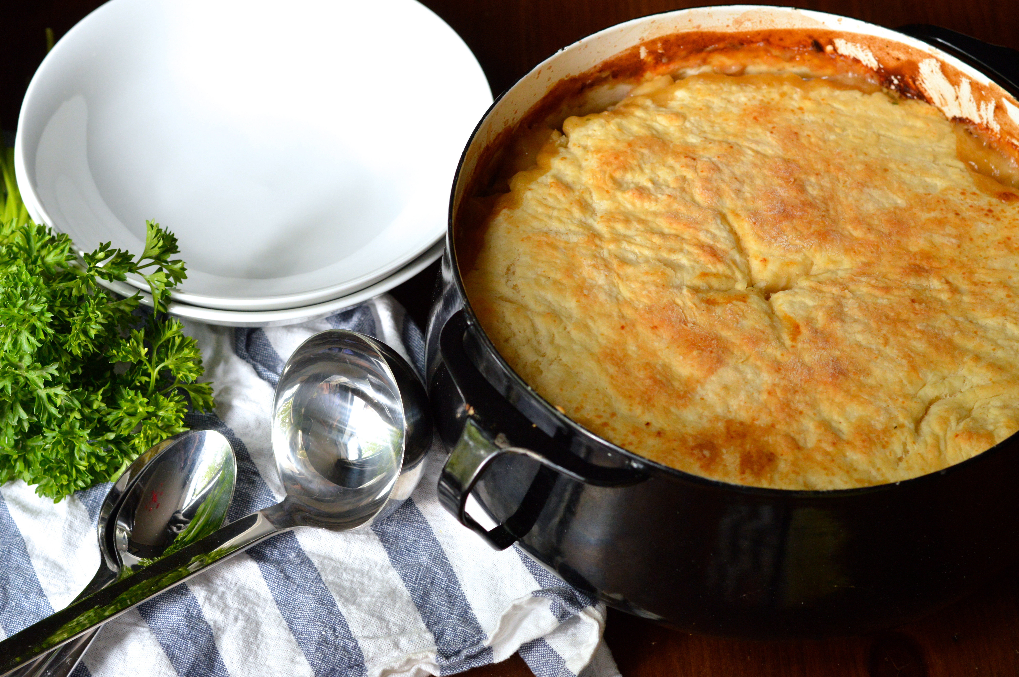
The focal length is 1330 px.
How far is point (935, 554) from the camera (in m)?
0.447
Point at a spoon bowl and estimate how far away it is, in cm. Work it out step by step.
Location: (175, 499)
Endpoints: (120, 576), (226, 439)
Size in pixels = √((226 − 120)² + (576 − 439)²) = 173 px
Physical size ≈ 6.9 cm
Distance from the camera = focal length × physical size / size in pixels = 1330 × 6.9 / 173 = 53.0 cm
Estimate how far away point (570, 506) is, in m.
0.452
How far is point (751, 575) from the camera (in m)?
0.446
